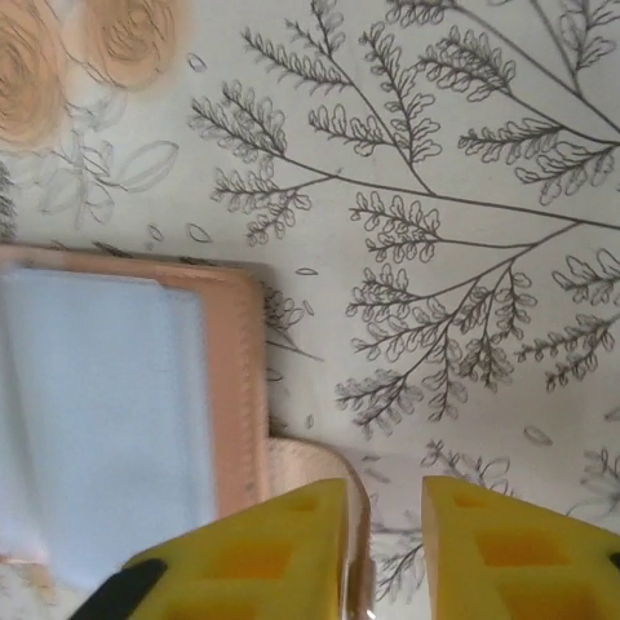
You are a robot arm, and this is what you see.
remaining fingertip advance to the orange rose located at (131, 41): 2.3 inches
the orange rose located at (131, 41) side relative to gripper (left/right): left
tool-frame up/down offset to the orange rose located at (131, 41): up by 3.1 inches
